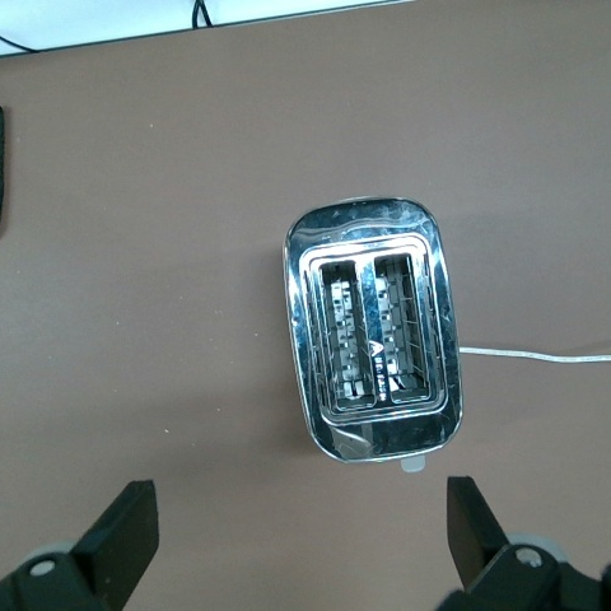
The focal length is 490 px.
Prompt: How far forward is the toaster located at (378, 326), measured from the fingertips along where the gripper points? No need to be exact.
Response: ~12 in

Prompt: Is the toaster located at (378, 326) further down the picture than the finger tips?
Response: nope

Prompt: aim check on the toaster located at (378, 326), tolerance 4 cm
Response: nope

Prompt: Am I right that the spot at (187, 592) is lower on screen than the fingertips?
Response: yep

